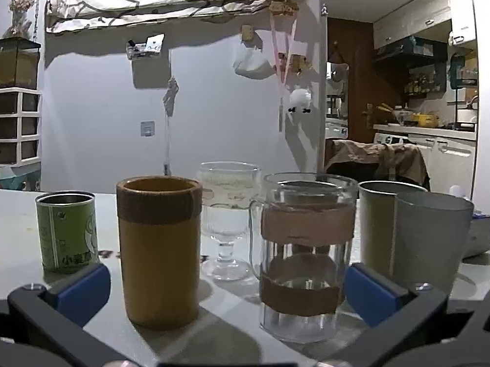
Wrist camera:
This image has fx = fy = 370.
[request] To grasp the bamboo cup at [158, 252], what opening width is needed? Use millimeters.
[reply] Probably around 65 millimeters.
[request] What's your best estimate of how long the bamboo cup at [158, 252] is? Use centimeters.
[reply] Roughly 13.1 centimeters.
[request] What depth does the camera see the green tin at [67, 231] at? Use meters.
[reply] The depth is 0.368 meters.
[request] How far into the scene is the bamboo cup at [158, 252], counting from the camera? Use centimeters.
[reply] The bamboo cup at [158, 252] sits about 27.0 centimeters away.
